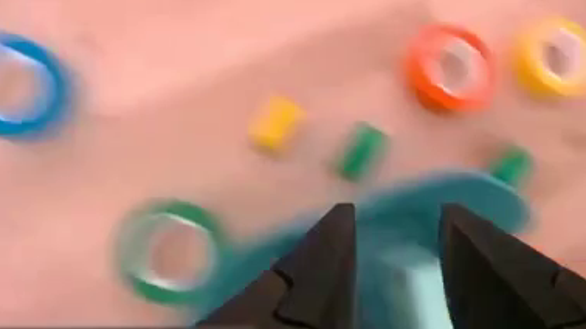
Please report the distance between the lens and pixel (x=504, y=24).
I'd estimate 39.0 centimeters.
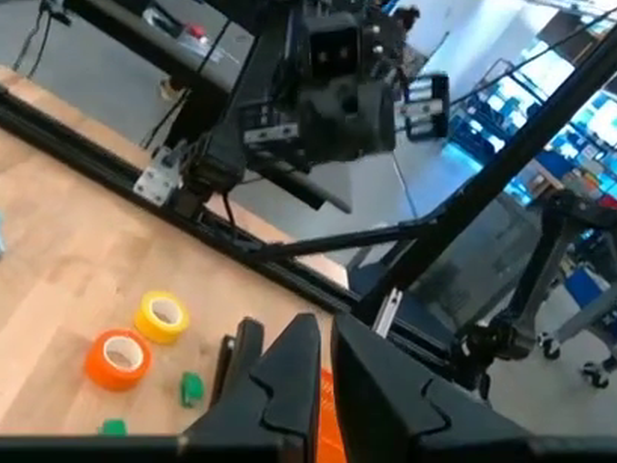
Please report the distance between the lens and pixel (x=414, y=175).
I'd estimate 466.6 centimeters.
